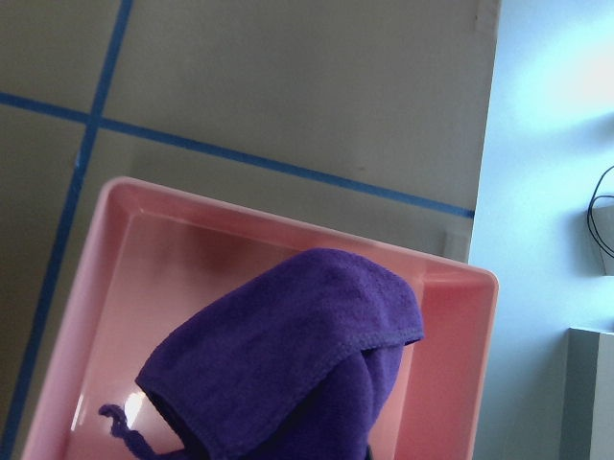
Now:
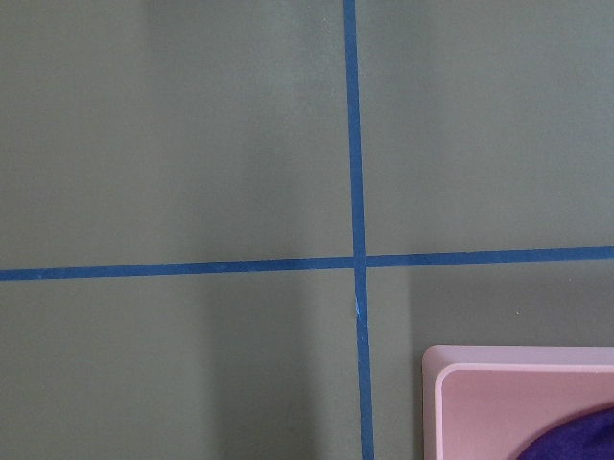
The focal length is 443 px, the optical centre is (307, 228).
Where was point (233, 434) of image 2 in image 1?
out of view
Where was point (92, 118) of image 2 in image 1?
out of view
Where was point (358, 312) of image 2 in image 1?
[77, 164]
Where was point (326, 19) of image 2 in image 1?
out of view
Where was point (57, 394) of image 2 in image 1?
out of view
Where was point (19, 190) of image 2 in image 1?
out of view
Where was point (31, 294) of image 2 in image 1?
out of view
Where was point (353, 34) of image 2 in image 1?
out of view
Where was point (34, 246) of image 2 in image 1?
out of view
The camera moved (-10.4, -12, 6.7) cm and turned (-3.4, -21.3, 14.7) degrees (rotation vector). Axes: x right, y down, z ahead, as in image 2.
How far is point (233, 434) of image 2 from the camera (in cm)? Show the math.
Same point in image 1: out of view, so can't triangulate
Estimated depth ≈ 38.2 cm
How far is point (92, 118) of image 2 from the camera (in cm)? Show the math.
Same point in image 1: out of view, so can't triangulate
Estimated depth ≈ 40.4 cm
